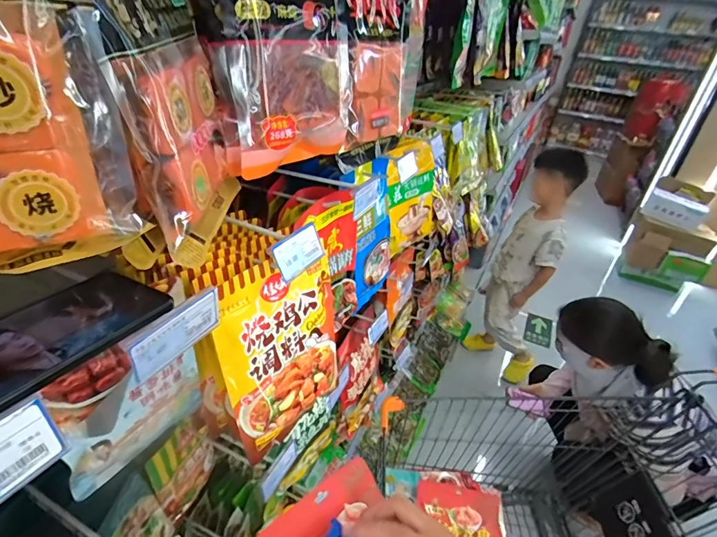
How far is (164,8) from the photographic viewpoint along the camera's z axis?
0.318 meters

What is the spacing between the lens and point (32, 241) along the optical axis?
0.798 ft

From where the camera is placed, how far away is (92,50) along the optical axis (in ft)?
0.772

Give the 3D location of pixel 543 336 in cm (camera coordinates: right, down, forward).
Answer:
(115.5, 42.5, 248.9)

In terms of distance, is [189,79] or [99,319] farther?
[189,79]

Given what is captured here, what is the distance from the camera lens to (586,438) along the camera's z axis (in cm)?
136.0

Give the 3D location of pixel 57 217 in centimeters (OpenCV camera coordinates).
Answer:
(-18.5, -3.2, 24.4)

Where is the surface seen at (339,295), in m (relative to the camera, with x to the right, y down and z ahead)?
(-0.035, 0.048, 0.723)

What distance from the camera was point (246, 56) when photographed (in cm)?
38.2

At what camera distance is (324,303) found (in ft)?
1.780

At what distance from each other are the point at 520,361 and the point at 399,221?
154.4 cm

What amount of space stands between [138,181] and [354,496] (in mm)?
371

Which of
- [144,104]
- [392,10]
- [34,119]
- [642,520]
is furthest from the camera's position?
[642,520]

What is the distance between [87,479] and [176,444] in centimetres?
29.7

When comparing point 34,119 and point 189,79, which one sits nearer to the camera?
point 34,119

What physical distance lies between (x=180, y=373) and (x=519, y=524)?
0.993 metres

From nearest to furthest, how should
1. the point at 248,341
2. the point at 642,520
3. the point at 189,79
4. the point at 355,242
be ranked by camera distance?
the point at 189,79 → the point at 248,341 → the point at 355,242 → the point at 642,520

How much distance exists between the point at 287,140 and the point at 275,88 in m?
0.053

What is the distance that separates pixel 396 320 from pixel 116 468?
93.4 centimetres

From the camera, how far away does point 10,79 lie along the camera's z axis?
0.204m

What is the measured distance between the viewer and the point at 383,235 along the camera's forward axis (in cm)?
86.2

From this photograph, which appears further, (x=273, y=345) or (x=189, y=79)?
(x=273, y=345)

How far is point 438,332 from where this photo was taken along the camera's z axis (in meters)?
2.081
